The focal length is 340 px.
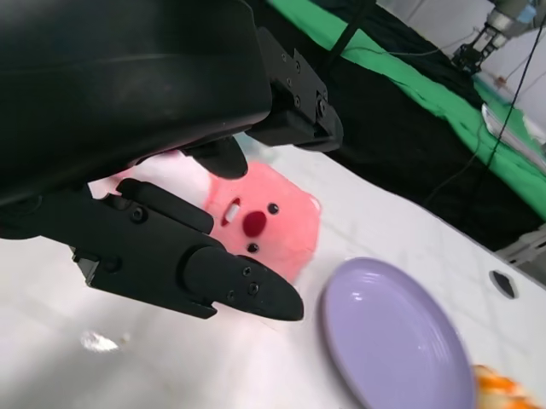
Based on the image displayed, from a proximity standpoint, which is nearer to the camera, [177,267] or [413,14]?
[177,267]

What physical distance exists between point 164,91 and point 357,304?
38.7 cm

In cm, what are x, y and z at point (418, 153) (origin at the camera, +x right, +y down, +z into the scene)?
(35.4, -12.8, 84.8)

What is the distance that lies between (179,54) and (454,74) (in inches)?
49.58

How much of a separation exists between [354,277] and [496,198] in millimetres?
653

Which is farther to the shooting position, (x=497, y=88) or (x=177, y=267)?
(x=497, y=88)

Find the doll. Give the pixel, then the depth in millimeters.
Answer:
[265,217], 268 millimeters

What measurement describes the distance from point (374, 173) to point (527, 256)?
0.503m

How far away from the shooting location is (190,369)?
0.269 metres

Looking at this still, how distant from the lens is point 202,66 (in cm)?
7.1

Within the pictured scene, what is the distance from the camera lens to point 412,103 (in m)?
0.787

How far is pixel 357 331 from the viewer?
0.378m

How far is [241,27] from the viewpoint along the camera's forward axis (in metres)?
0.082

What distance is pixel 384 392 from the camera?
13.46 inches

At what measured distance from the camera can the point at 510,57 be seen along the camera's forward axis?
157.1 cm

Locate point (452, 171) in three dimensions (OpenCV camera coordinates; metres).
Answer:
(0.445, -0.084, 0.856)

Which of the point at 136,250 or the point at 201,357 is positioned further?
the point at 201,357

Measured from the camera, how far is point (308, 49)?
2.895 ft

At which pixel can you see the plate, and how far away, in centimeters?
(392, 336), 39.7 centimeters
